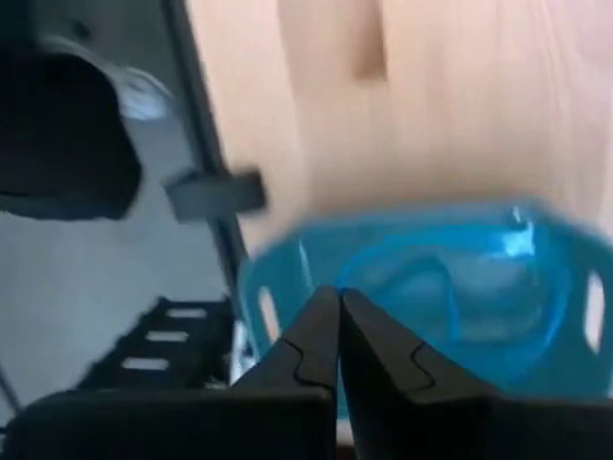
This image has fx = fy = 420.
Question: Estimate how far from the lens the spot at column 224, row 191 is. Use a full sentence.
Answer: The camera's distance to the spot at column 224, row 191 comes out to 22.8cm.

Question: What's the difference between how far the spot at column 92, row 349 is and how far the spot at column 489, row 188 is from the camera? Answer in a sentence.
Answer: The front-to-back separation from the spot at column 489, row 188 back to the spot at column 92, row 349 is 133.9cm.

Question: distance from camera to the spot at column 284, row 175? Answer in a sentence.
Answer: The spot at column 284, row 175 appears at a camera distance of 22.4cm.

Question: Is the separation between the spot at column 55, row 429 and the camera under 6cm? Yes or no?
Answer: yes

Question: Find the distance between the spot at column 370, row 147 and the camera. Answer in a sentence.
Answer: From the lens, the spot at column 370, row 147 is about 20.8cm away.

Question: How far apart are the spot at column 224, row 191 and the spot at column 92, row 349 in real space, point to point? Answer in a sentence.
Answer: The direct distance between the spot at column 224, row 191 and the spot at column 92, row 349 works out to 158.8cm.

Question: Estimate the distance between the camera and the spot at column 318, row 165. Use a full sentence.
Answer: The camera's distance to the spot at column 318, row 165 comes out to 21.8cm.

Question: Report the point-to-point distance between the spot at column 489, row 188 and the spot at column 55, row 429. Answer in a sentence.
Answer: Taking depth into account, the spot at column 489, row 188 and the spot at column 55, row 429 are 20.6cm apart.

